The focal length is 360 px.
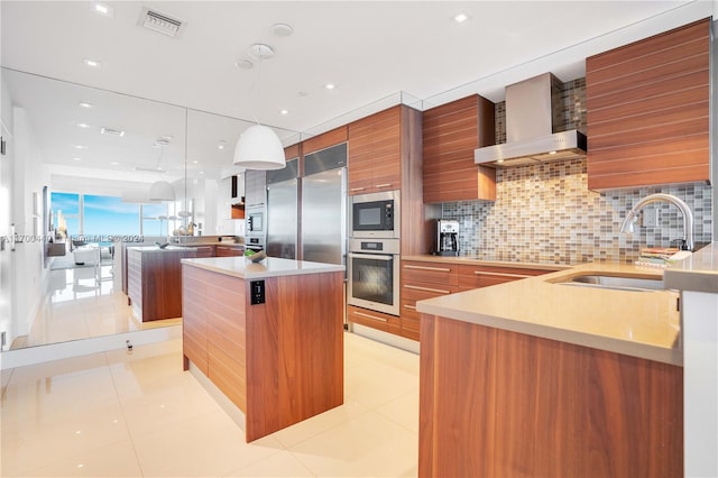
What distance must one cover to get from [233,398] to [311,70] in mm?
2644

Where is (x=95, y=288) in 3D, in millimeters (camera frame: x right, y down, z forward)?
(-2864, 544, 3865)

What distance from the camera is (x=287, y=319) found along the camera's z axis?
6.82ft

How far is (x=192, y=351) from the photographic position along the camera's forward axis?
9.05ft

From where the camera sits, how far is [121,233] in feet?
12.9

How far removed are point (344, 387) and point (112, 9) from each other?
9.76 feet

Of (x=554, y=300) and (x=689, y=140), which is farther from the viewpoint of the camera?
(x=689, y=140)

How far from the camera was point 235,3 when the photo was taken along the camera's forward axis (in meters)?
2.22

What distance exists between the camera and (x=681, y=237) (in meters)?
2.51

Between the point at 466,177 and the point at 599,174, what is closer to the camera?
the point at 599,174

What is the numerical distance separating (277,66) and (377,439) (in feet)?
9.53

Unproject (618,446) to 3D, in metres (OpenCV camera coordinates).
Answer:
(0.53, 0.42, 0.72)

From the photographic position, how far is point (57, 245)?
3.71 meters

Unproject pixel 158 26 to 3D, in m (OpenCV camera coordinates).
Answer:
(-1.36, -1.45, 2.42)

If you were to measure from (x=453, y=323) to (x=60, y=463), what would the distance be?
6.83 feet

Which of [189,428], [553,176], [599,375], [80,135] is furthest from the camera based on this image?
[80,135]

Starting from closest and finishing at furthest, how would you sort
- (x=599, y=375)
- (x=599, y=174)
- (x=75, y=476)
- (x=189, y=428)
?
(x=599, y=375) → (x=75, y=476) → (x=189, y=428) → (x=599, y=174)

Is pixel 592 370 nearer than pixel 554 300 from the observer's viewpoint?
Yes

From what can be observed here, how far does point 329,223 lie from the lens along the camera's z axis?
4.30 m

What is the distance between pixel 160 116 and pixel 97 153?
93 cm

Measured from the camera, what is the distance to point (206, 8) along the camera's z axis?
2270mm

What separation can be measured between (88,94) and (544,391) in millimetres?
4432

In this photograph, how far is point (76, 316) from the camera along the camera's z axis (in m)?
3.58
